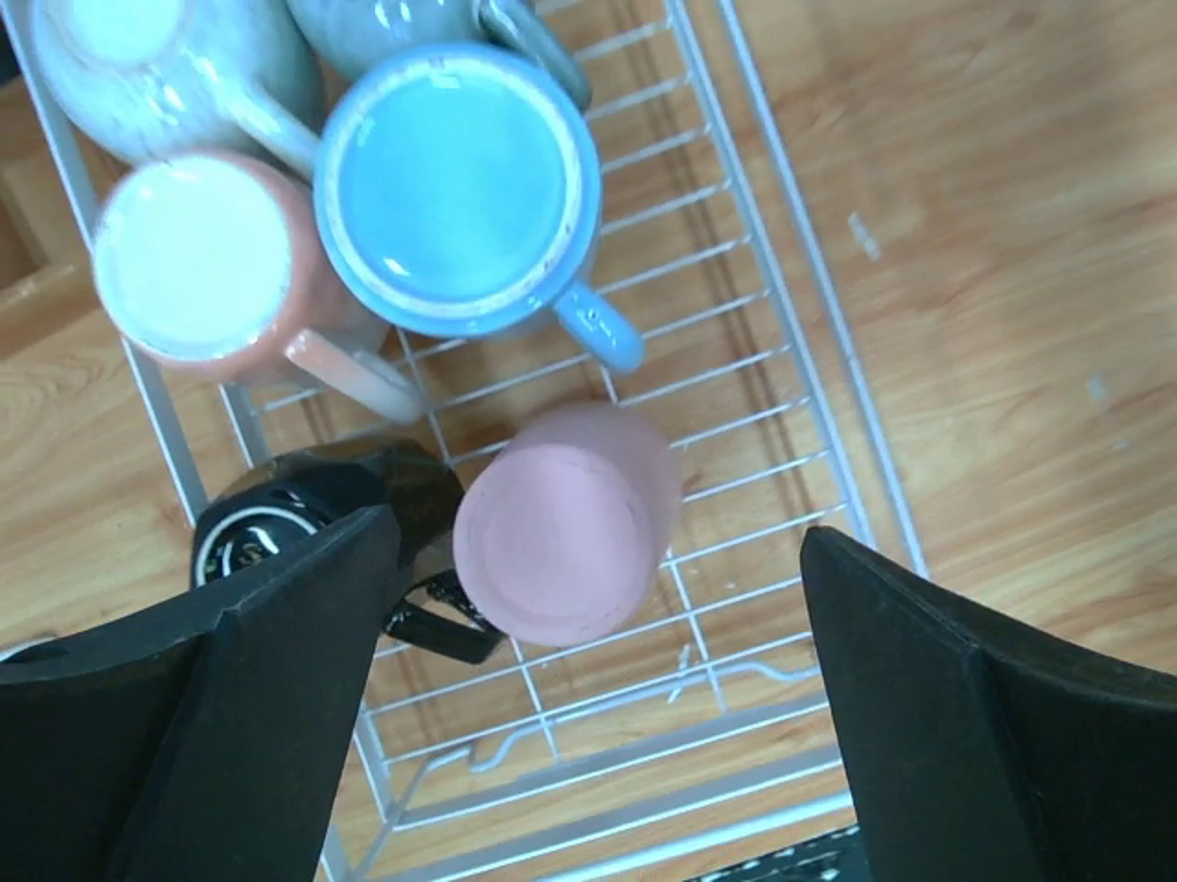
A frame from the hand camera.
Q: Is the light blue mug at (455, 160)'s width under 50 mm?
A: nope
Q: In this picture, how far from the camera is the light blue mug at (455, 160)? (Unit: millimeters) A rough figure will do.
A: 249 mm
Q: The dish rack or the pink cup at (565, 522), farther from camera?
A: the dish rack
